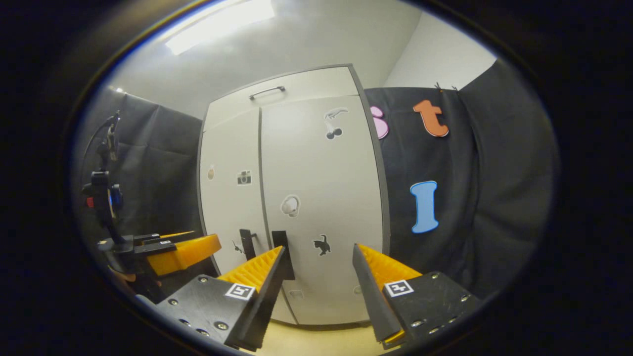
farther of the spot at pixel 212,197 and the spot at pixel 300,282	the spot at pixel 212,197
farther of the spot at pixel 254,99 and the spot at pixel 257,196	the spot at pixel 254,99
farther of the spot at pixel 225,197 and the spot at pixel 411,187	the spot at pixel 411,187
